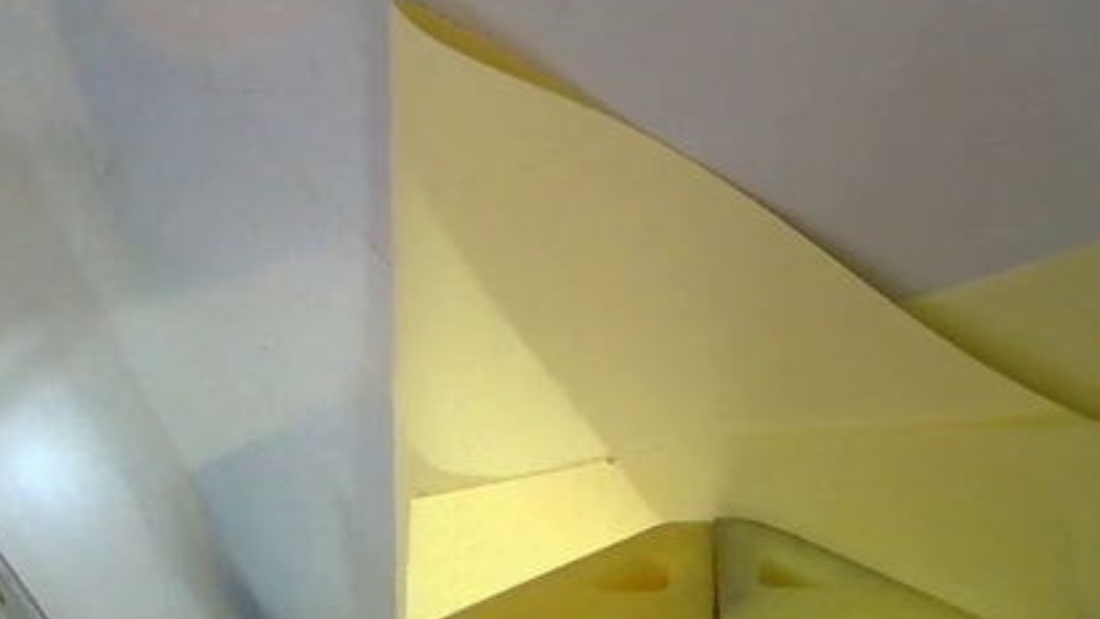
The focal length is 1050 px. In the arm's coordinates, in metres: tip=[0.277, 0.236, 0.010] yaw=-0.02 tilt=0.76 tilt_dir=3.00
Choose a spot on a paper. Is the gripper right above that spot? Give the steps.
Paper: at (623, 341)
Spot straight below the gripper: (737, 561)
Gap right in the image ≈ -0.011 m
Gap up in the image ≈ 0.020 m
Image right, in the arm's axes = (cos(yaw), sin(yaw)) = (cos(-0.02), sin(-0.02)) = (1.000, -0.020)
Image up, in the arm's axes = (-sin(yaw), cos(yaw)) = (0.020, 1.000)
Move = gap right * image right + gap up * image up = -0.011 * (1.000, -0.020) + 0.020 * (0.020, 1.000) = (-0.011, 0.020) m
Goal = tip + move = (0.277, 0.236) + (-0.011, 0.020) = (0.266, 0.256) m
Distance to move = sqrt((-0.011)^2 + 0.020^2) = 0.023 m
Lined up (within 0.02 m)? 0.023 >= 0.02, so no
